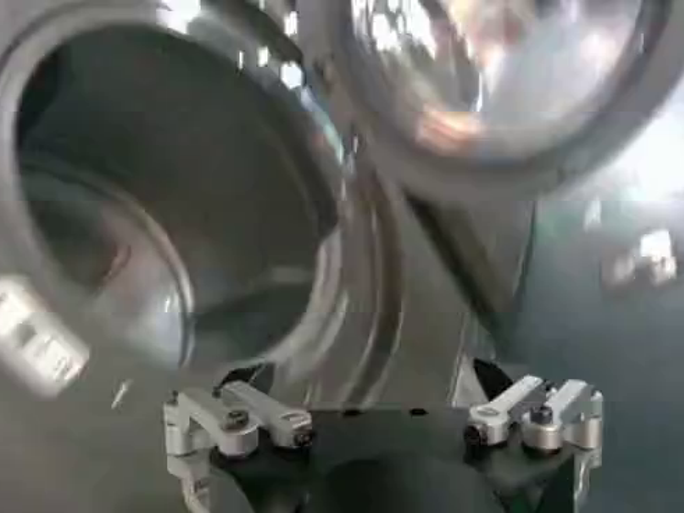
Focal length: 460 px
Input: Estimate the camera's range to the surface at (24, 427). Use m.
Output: 0.299
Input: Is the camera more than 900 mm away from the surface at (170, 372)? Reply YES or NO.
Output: NO
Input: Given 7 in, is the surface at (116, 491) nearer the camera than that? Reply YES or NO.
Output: NO
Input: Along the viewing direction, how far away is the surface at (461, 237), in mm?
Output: 820
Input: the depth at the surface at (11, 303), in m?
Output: 0.318
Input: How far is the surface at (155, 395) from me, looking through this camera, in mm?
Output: 358
